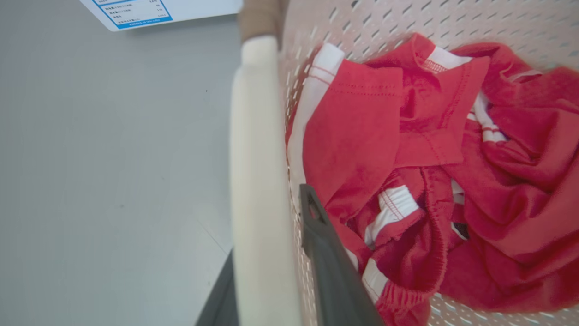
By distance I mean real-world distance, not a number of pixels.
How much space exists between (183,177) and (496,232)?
221 millimetres

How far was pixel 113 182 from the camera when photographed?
6.55 inches

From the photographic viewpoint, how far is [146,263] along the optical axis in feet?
0.53

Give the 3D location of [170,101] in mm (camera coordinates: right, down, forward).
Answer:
(-93, -48, 176)

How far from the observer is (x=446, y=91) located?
0.473ft

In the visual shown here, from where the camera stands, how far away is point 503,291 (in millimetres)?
137

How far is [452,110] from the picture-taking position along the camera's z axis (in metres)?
0.14

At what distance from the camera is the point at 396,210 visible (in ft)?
0.44

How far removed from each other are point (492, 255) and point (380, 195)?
0.10m

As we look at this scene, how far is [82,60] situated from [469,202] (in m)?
0.31

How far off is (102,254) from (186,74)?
15.1 cm

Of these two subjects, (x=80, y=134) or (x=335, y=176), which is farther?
(x=80, y=134)

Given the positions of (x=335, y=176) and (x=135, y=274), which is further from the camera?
(x=135, y=274)

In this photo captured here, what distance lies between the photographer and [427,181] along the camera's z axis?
14.1 centimetres

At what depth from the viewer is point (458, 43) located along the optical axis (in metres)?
0.15

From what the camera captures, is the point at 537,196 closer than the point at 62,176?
Yes

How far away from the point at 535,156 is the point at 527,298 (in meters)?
0.09

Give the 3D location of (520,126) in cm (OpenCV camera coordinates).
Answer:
(15.9, -2.5, 14.7)

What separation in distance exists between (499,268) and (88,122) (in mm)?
319

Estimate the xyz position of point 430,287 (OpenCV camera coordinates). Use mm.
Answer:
(81, 71, 121)

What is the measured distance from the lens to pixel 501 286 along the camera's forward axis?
0.14 m
